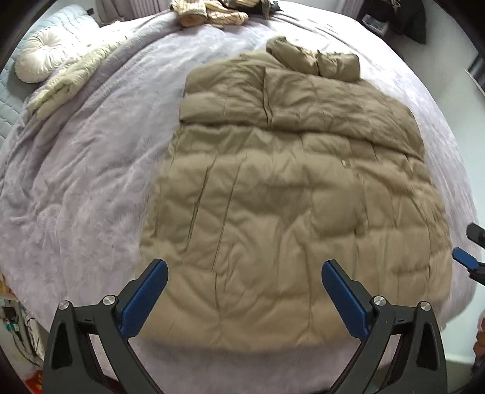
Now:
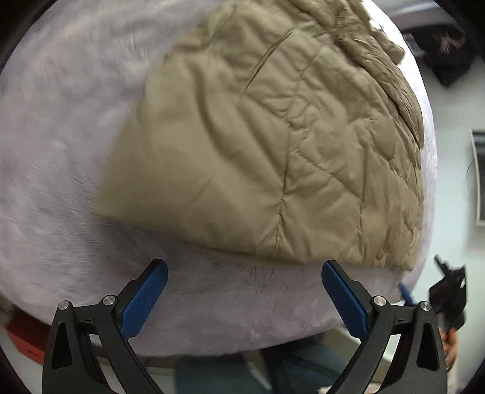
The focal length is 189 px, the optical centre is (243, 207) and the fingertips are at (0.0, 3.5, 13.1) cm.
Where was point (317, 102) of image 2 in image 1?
[241, 239]
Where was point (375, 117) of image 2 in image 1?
[317, 203]
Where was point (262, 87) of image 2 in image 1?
[194, 254]
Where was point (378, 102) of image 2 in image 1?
[320, 181]
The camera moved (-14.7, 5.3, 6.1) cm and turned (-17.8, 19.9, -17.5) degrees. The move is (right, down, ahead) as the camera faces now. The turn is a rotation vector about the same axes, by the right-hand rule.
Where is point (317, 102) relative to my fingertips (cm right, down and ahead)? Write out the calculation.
Match in image 1: (241, 239)
Lens distortion: too large to triangulate
Depth by eye ≈ 14.5 cm
Right of the camera ≈ 6.7 cm
Down from the camera ≈ -9.6 cm
From the fingertips = (right, down, depth) − fingertips = (6.7, -9.6, 14.5) − (0.0, 3.5, 13.1) = (6.7, -13.1, 1.4) cm
Between the fingers? no
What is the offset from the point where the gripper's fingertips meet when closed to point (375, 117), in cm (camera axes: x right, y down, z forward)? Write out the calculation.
Match in image 1: (317, 203)
Lens distortion: too large to triangulate
Depth by eye ≈ 18.1 cm
Right of the camera ≈ 17.2 cm
Down from the camera ≈ -11.7 cm
From the fingertips = (right, down, depth) − fingertips = (17.2, -11.7, 18.1) − (0.0, 3.5, 13.1) = (17.2, -15.2, 5.0) cm
Between the fingers? no
